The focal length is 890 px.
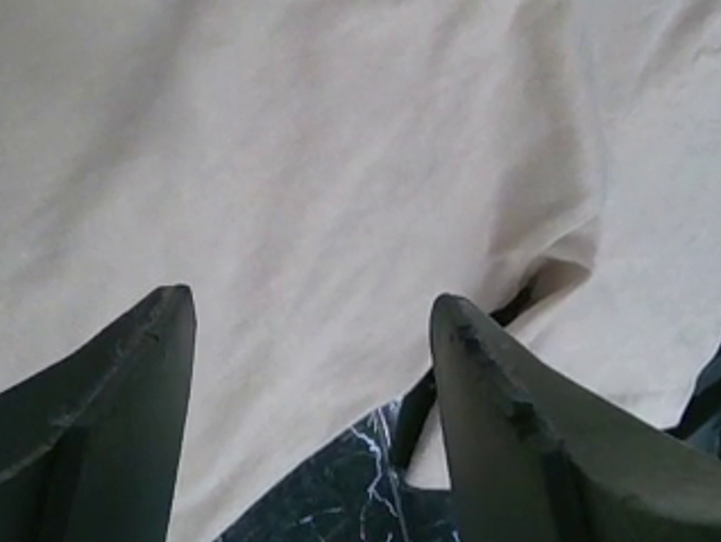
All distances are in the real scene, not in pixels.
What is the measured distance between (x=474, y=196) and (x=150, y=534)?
0.551 ft

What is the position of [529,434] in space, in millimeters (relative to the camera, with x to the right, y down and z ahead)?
(17, 16, 89)

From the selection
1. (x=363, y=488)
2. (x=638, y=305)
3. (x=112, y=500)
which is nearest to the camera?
(x=112, y=500)

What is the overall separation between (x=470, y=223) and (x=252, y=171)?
81 millimetres

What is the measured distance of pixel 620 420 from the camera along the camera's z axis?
94 mm

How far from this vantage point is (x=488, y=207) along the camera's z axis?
0.890 feet

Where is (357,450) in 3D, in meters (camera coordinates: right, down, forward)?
(-0.001, 0.057, 0.288)

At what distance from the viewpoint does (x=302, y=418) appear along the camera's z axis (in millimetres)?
265

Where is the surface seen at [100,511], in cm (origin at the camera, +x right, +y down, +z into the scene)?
(-2.7, 2.5, 9.3)

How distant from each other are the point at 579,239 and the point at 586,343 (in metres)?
0.083

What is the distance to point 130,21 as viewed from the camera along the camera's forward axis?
180 mm

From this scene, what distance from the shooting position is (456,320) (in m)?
0.134

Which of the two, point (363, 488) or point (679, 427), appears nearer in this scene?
point (363, 488)

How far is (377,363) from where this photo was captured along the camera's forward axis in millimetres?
274

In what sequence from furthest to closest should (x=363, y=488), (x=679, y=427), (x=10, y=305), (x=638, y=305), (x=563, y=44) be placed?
(x=679, y=427) > (x=638, y=305) > (x=363, y=488) > (x=563, y=44) > (x=10, y=305)

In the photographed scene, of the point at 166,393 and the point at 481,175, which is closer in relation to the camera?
the point at 166,393

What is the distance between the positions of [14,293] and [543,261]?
160 millimetres

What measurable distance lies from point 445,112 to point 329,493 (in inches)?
5.07

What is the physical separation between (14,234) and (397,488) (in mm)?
172

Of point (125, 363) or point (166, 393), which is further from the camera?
point (166, 393)

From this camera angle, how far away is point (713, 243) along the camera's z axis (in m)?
0.364

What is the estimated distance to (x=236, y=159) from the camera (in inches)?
8.33

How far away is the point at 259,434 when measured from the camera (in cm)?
25.7
